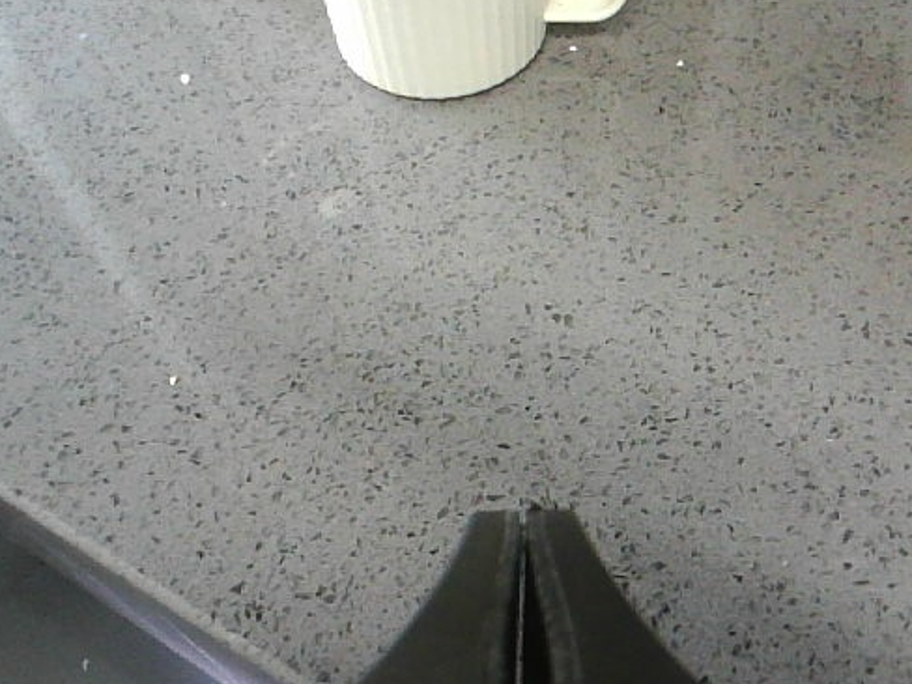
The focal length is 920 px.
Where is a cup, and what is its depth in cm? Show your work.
Pixel: (440, 12)
Edge pixels: (329, 14), (613, 14)
Apparent size = 613 - 329 = 284 px
Actual size ~ 9.4 cm
Distance = focal length * actual size / apparent size = 920 * 9.4 / 284 = 30.5 cm
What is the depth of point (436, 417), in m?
0.24
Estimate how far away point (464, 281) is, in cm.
27.0
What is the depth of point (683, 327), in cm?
25.8
